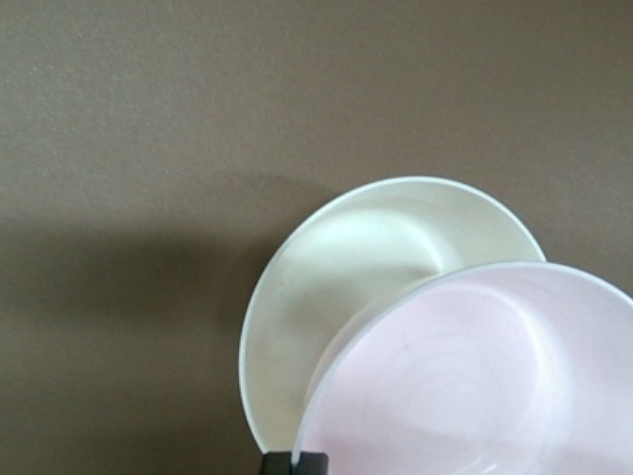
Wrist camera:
<question>Identify the one closer to the camera: point (161, 153) or point (311, 394).</question>
<answer>Point (311, 394)</answer>
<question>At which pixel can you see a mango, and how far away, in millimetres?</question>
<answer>No mango visible</answer>
